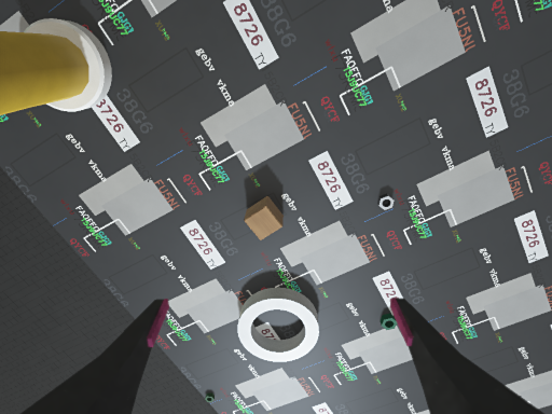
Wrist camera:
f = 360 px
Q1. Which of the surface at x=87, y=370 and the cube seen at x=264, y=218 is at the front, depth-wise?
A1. The surface at x=87, y=370

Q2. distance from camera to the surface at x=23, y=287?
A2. 1398 millimetres

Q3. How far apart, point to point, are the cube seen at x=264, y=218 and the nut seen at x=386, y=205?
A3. 148 millimetres

